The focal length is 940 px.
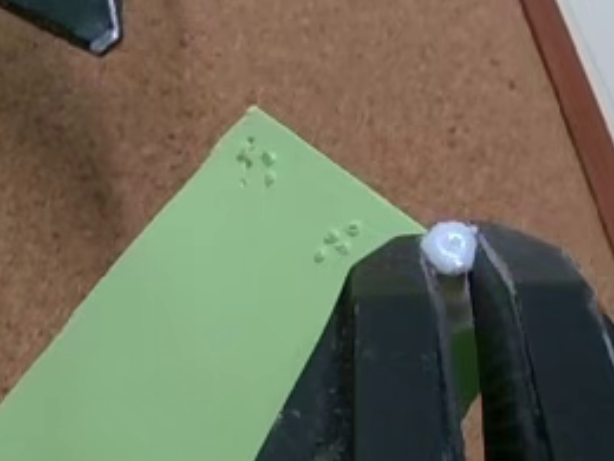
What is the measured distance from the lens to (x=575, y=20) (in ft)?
1.267

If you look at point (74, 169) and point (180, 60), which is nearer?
point (74, 169)

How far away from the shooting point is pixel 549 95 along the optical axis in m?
0.333

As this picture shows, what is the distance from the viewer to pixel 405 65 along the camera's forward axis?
31.2 cm

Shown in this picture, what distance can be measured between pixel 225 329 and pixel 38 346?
0.093m

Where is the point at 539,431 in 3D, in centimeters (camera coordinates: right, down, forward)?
(1.7, 1.4, 6.7)

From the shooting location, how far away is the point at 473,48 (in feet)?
1.089

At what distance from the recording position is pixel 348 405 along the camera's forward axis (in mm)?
71

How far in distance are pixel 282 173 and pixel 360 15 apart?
194 millimetres

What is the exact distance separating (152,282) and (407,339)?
0.064 metres

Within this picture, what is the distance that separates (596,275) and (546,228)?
2.1 cm

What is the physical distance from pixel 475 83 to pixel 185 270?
21.2 cm

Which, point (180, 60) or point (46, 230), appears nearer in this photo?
point (46, 230)

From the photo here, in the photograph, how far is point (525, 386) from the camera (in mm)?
71

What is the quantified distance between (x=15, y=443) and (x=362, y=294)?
6.8 centimetres

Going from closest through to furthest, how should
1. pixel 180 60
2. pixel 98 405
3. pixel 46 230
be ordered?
pixel 98 405
pixel 46 230
pixel 180 60

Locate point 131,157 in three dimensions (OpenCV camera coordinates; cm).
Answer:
(-4.5, -1.9, 24.5)

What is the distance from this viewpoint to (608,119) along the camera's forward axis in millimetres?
356

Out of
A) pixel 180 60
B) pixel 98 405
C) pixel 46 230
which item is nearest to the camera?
pixel 98 405

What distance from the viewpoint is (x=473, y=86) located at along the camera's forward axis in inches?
12.61

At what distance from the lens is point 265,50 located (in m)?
0.290

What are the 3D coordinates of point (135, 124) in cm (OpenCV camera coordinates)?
(-4.6, -2.9, 25.2)

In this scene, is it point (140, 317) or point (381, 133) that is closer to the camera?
point (140, 317)
